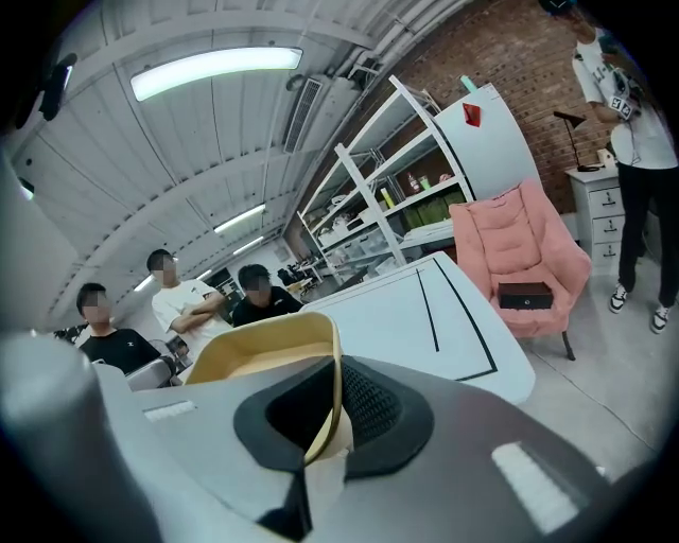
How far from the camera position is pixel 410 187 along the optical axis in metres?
1.789

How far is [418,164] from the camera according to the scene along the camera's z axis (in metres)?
1.544

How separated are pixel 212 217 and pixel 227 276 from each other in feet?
8.031

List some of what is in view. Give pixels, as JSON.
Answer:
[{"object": "thin wall", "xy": [265, 344]}]

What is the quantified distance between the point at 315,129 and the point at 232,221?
7.332 ft

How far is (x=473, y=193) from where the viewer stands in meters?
0.919

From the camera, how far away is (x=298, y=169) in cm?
302.4

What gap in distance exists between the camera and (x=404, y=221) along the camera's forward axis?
6.668 ft

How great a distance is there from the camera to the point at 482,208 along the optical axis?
0.756 m

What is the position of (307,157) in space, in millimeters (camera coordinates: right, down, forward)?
(-677, -2288, 2764)

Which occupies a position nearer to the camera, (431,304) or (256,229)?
(431,304)

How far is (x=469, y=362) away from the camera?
175 mm

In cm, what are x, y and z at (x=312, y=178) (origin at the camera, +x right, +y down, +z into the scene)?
(-62.3, -203.1, 316.6)

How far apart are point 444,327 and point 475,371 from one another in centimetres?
11.4

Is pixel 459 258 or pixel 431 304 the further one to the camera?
pixel 459 258

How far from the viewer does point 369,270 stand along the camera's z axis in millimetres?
2266

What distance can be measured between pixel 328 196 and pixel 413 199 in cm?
196.1
